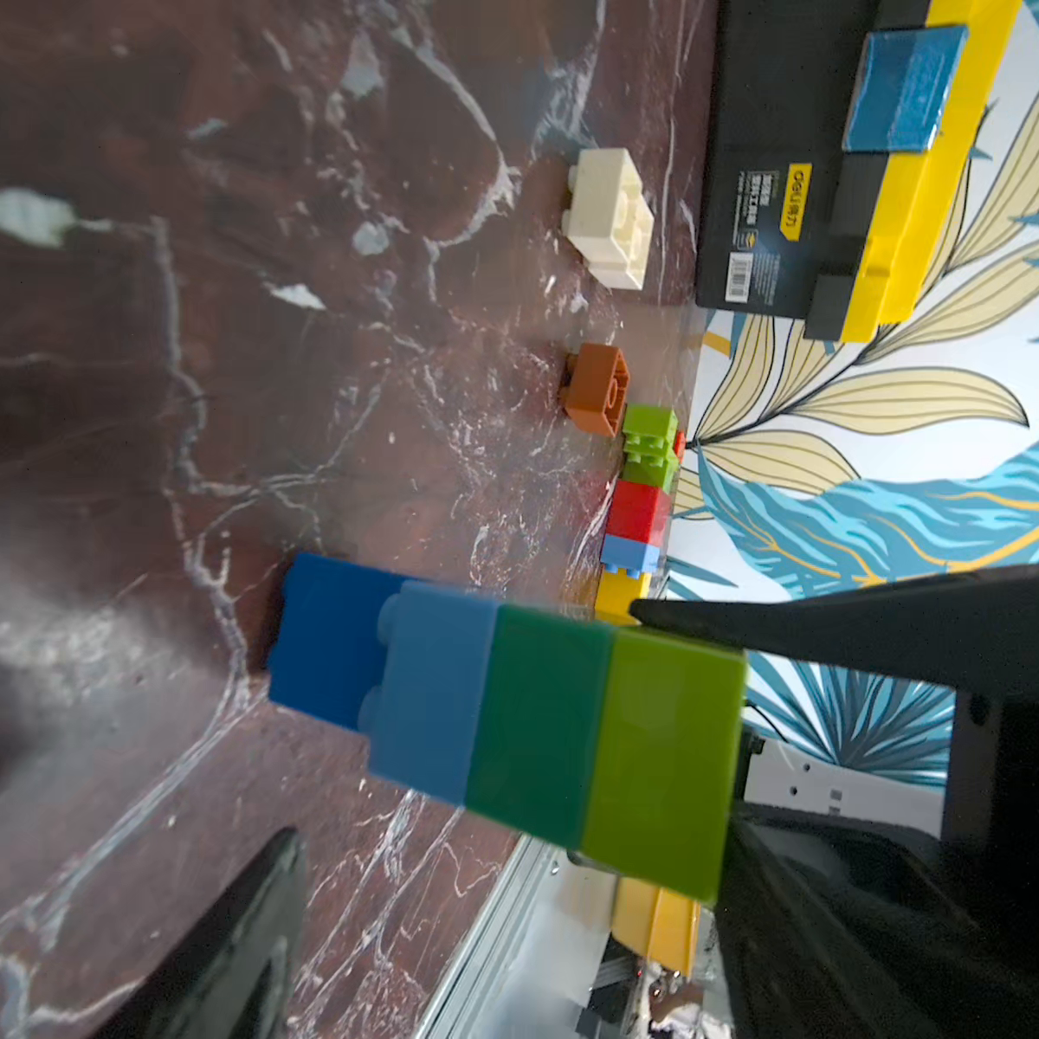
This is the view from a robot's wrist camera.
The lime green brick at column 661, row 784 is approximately 2 centimetres in width.
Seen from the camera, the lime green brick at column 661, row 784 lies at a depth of 8 centimetres.
